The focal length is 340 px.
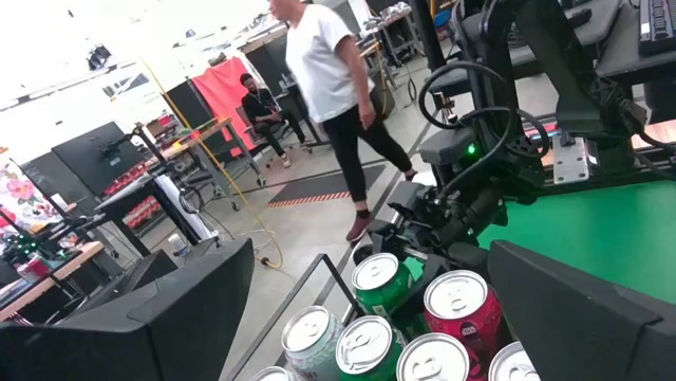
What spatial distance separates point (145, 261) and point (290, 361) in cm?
252.6

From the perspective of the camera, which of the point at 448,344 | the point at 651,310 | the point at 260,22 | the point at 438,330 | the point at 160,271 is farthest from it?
the point at 260,22

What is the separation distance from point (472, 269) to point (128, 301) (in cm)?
30.2

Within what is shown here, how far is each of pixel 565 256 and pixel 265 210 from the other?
138.03 inches

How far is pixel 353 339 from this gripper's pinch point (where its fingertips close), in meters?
0.22

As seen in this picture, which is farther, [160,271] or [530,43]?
[160,271]

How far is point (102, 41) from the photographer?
15.210 feet

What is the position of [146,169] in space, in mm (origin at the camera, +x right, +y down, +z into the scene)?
(-1807, -221, 3153)

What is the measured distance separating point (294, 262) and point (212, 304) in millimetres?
2560

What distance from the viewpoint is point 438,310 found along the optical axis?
0.935 feet

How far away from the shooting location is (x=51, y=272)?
214.6cm

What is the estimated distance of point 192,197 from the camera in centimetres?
390.8

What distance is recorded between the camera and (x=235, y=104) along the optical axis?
5128 mm

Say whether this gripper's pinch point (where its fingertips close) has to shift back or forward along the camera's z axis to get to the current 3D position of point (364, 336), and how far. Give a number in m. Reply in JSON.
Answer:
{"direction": "forward", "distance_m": 0.184}

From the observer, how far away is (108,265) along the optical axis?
96.77 inches

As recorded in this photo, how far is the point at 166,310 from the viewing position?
0.06 metres

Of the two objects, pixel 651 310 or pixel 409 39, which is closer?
pixel 651 310

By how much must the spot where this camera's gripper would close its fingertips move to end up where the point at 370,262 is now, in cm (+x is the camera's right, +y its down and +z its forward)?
(2.3, 5.9, 27.8)

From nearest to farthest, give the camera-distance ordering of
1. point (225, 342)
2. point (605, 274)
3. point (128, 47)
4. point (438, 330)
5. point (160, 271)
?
point (225, 342), point (438, 330), point (605, 274), point (160, 271), point (128, 47)

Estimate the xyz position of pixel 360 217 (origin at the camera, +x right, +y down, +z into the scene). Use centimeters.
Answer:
(14.8, 17.8, 257.5)

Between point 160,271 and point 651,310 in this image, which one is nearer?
point 651,310

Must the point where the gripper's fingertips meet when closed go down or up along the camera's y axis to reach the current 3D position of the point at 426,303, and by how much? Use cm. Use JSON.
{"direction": "down", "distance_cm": 7.6}

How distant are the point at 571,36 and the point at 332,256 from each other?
6.859 ft

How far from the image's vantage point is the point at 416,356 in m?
0.26

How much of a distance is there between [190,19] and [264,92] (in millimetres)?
1754

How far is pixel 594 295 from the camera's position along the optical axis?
0.223 ft

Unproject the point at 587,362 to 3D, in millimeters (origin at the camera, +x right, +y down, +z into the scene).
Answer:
(50, 34, 69)
